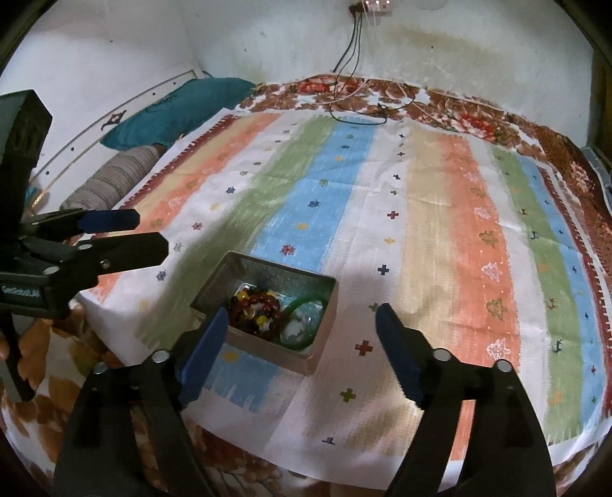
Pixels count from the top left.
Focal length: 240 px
Input: Distance of the spot at pixel [184, 154] from the lens?
Output: 66.0 centimetres
Input: Estimate the distance from the camera to the spot at pixel [244, 145].
Output: 62.1 centimetres
Input: Tell me how far into the scene the spot at pixel [290, 55] sits, measured from the camera.
Output: 81.9 centimetres
Input: Say the depth of the spot at pixel [438, 98].
Output: 66.8 centimetres
Input: The spot at pixel [502, 318] is how far from the camera?
Output: 23.6 centimetres
Input: What's the distance from my viewpoint to the spot at pixel [258, 423]?
Output: 19.0 centimetres
Input: Where along the depth axis is the spot at pixel [225, 228], counting from the camera?
Output: 39.9 centimetres
Input: Estimate how far the spot at pixel [184, 154] lies from the spot at pixel [502, 318] in the physical scene.
Output: 90.2 centimetres
